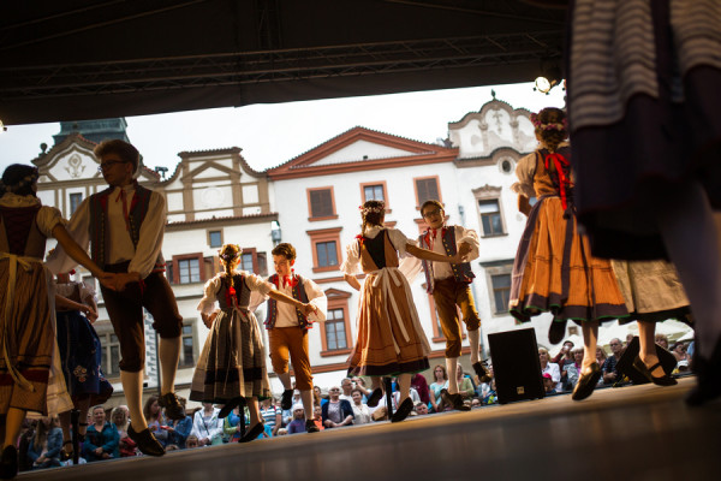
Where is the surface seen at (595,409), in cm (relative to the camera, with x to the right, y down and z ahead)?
(86, 62, 246)

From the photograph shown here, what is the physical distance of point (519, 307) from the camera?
3.73m

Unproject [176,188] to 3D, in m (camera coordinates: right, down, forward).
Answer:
(-6.18, -1.75, 22.62)

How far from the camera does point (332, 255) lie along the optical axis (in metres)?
22.3

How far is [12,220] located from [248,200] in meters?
19.7

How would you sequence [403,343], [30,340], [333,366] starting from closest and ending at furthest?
[30,340]
[403,343]
[333,366]

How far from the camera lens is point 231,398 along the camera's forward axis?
17.1ft

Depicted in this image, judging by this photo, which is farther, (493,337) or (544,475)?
(493,337)

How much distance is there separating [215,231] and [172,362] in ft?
61.5

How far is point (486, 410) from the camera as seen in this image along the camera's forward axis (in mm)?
4328

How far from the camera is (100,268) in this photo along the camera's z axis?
3.45 metres

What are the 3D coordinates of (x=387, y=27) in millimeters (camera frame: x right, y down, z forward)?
(306, -2414, 7641)

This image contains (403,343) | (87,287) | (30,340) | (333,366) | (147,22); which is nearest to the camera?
(30,340)

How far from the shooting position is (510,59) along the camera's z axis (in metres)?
8.23

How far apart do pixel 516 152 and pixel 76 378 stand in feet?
67.3

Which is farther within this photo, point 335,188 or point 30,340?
point 335,188

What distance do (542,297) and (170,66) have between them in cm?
561

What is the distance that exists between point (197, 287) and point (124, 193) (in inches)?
719

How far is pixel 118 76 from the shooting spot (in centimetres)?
777

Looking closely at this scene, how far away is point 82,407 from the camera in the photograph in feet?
18.6

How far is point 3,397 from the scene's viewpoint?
308 centimetres

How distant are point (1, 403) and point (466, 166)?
21.2m

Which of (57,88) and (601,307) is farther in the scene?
(57,88)
